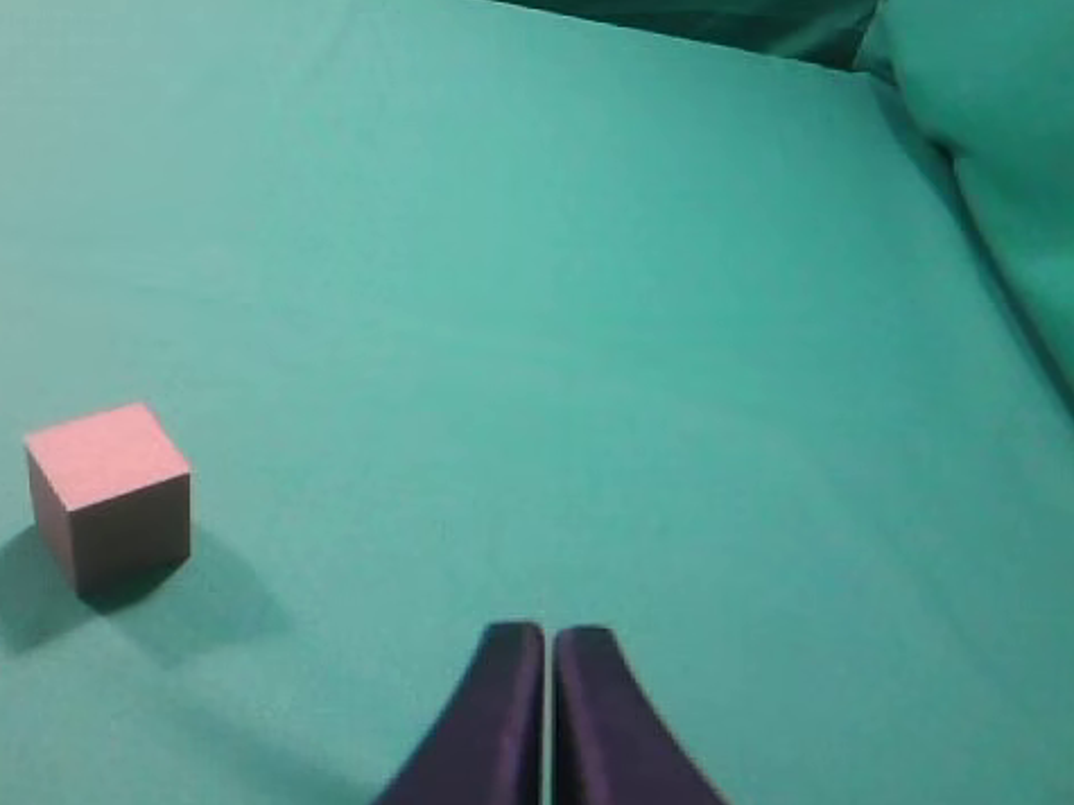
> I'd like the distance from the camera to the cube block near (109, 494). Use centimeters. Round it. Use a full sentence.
From the lens, the cube block near (109, 494) is about 26 cm away.
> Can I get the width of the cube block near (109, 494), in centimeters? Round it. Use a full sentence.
The width of the cube block near (109, 494) is 4 cm.
